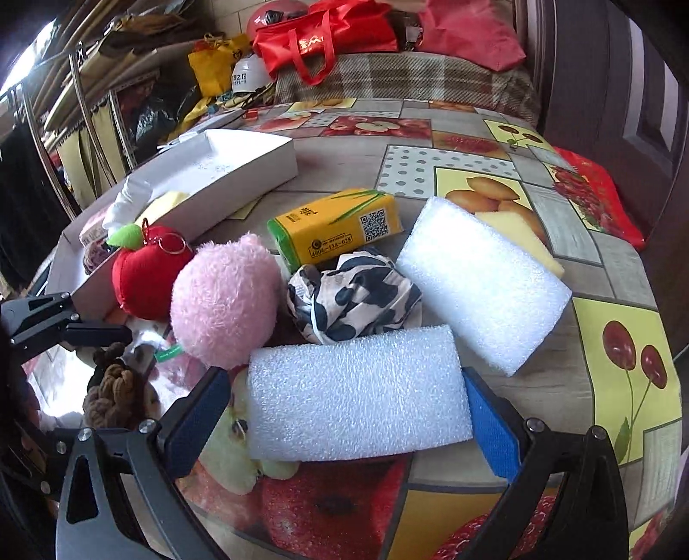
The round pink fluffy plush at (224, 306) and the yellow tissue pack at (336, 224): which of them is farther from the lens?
yellow tissue pack
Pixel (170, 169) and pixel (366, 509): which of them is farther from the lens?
pixel (170, 169)
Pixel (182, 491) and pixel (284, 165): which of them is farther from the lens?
pixel (284, 165)
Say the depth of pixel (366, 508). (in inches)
3.2
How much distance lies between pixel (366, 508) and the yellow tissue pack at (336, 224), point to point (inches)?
5.5
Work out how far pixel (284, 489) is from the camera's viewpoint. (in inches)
3.5
